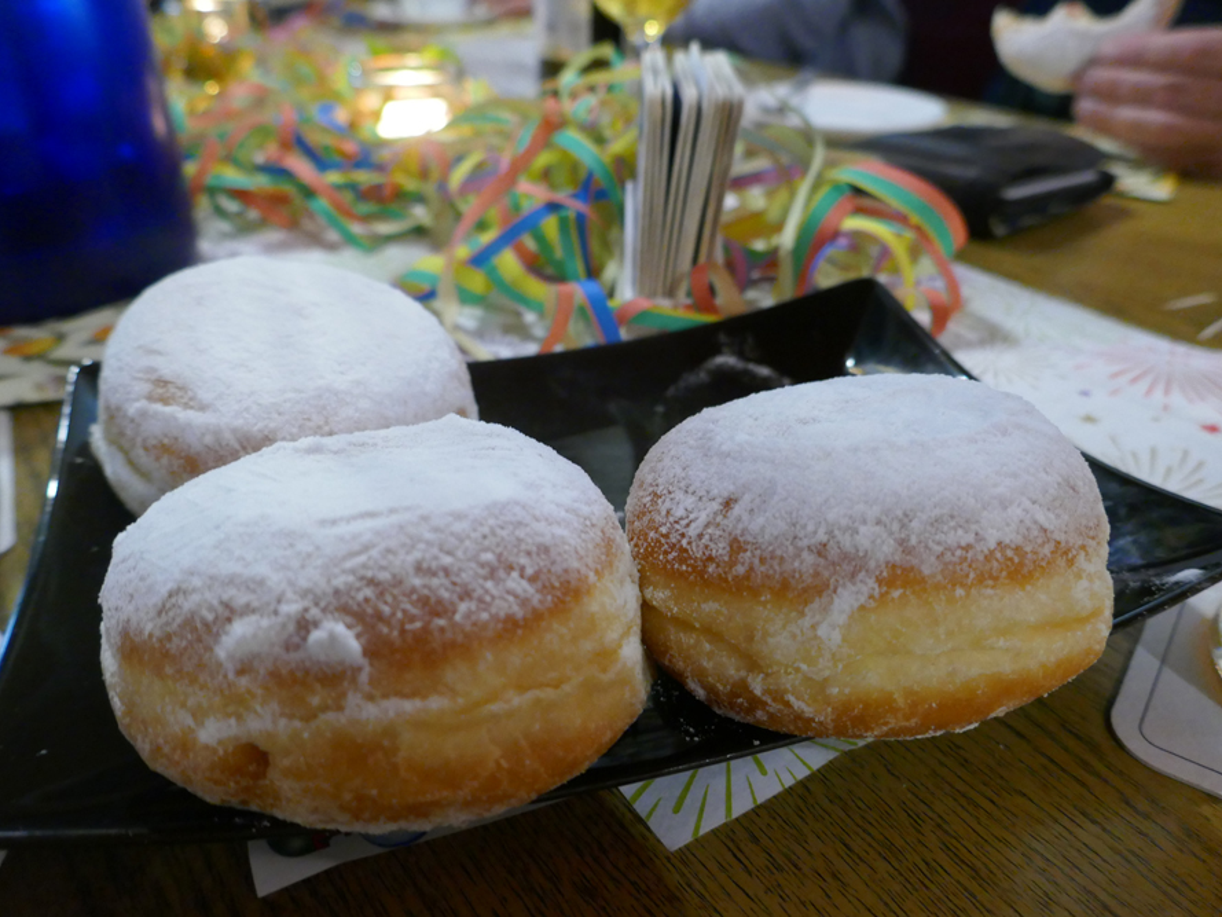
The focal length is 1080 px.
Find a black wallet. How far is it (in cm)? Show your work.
Position in the image: (1001, 173)
Edge pixels: (855, 146), (1111, 187)
Size in the image = sqrt((1111 - 855)^2 + (187 - 146)^2) = 259 px
Actual size ≈ 13.3 cm
Depth = focal length * actual size / size in the image = 1080 * 13.3 / 259 = 55.5 cm
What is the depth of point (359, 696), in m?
0.203
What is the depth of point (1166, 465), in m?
0.360
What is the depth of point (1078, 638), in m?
0.237
